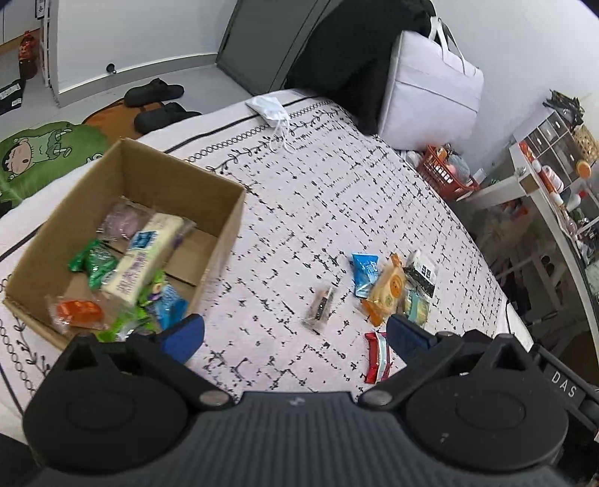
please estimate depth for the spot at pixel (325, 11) 84.2 cm
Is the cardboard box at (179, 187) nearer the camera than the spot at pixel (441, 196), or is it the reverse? The cardboard box at (179, 187)
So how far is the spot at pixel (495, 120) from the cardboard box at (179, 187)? 99.2 cm
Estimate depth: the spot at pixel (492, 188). 54.6 cm
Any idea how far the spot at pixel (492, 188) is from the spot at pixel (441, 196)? 14.4 cm
